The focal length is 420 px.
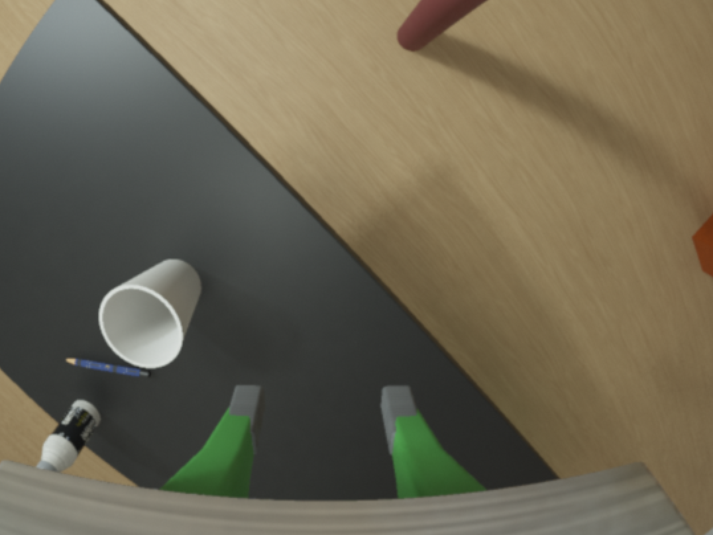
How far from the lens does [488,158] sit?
1224 mm

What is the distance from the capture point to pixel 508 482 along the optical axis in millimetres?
595

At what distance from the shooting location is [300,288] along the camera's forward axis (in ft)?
1.508

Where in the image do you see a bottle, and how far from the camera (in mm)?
(69, 437), 434 mm

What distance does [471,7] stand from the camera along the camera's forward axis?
2.017 ft

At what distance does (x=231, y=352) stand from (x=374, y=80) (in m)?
0.933

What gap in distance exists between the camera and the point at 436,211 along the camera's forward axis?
4.176 feet

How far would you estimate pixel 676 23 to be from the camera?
106.2 cm

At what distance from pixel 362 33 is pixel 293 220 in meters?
0.901

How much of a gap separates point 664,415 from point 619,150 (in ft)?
4.642

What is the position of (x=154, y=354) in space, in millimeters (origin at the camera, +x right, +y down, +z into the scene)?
(-199, 85, 377)

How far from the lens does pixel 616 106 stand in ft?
3.853

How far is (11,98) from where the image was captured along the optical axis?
35.6 cm

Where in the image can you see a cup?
(147,317)

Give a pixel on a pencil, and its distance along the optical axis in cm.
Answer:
(110, 367), 47.4 cm

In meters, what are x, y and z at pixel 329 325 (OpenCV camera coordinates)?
(-0.031, 0.066, 0.477)

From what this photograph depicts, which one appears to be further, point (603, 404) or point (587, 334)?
point (603, 404)

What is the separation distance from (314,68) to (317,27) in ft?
0.410
